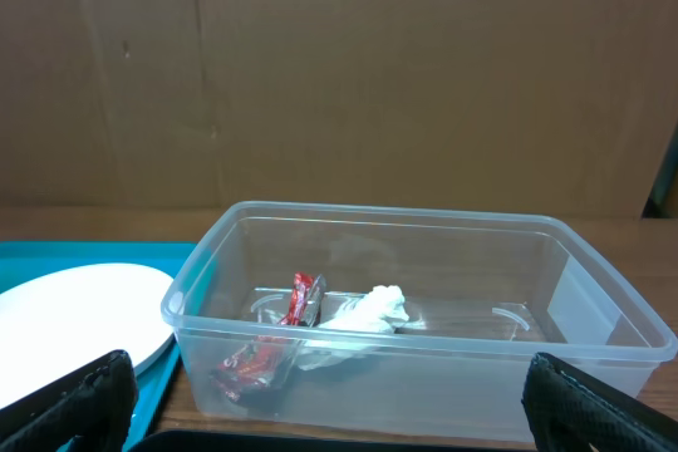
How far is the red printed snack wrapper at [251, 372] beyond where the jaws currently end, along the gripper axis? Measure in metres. about 0.134 m
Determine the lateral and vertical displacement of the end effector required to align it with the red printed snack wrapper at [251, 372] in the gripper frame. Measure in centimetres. 5.2 cm left and 13.1 cm down
